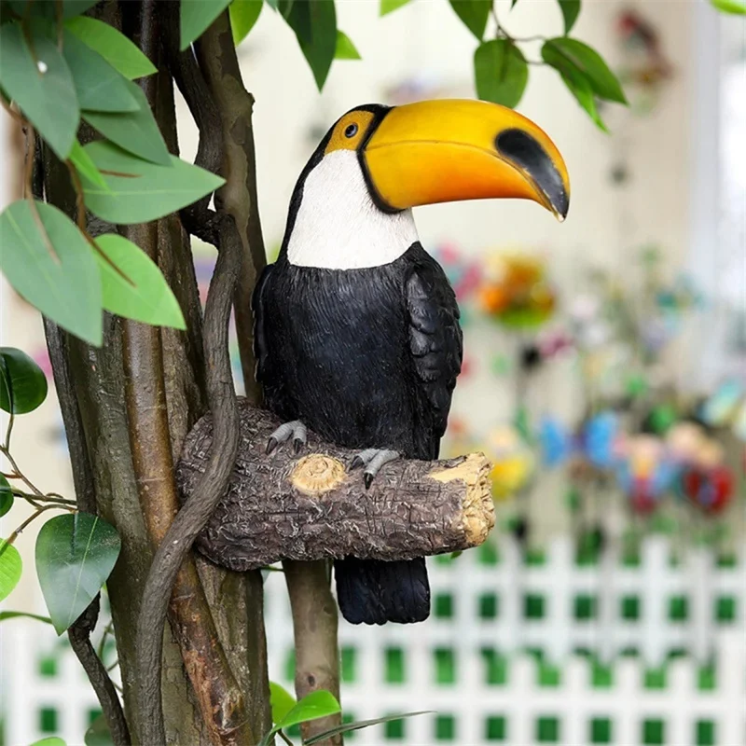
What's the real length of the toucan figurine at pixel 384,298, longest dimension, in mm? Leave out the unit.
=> 340
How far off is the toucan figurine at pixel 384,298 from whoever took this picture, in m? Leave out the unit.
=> 1.053
